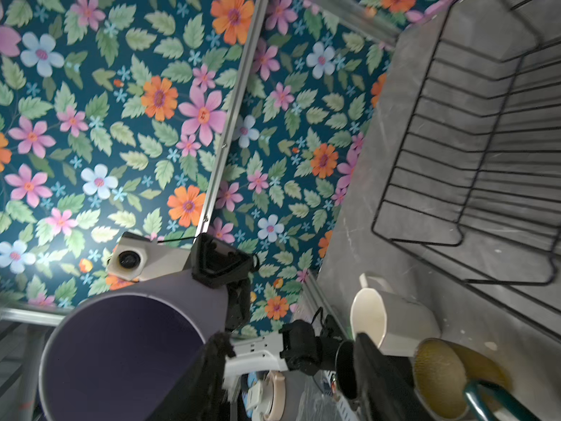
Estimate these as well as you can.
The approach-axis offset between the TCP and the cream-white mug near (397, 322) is 0.161 m.
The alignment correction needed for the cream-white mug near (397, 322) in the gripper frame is 0.153 m right and 0.189 m down.
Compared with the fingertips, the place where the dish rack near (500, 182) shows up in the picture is higher.
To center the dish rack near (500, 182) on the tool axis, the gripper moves 0.299 m right and 0.034 m down.
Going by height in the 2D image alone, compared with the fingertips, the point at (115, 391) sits lower.
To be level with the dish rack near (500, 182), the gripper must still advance 0.246 m.
